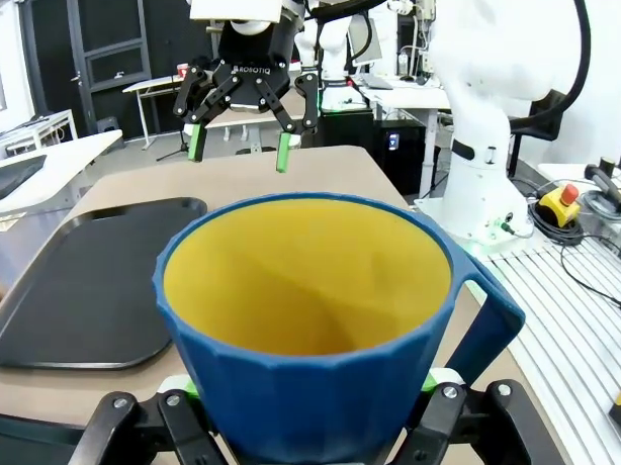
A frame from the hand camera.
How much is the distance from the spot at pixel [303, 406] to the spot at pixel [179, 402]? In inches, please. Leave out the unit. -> 1.8
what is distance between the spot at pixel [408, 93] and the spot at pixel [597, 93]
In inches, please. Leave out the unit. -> 66.7
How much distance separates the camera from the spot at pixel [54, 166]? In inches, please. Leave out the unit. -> 35.5
